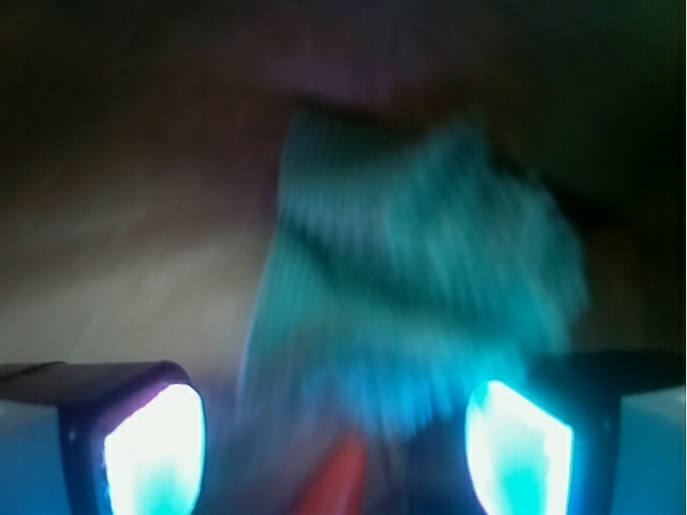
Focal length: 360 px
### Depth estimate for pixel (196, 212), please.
About 9.6 centimetres

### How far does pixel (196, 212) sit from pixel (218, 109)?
About 3.1 centimetres

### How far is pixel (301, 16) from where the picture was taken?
About 10.6 centimetres

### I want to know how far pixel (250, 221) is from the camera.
About 9.5 centimetres

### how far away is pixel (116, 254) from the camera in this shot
About 9.3 centimetres

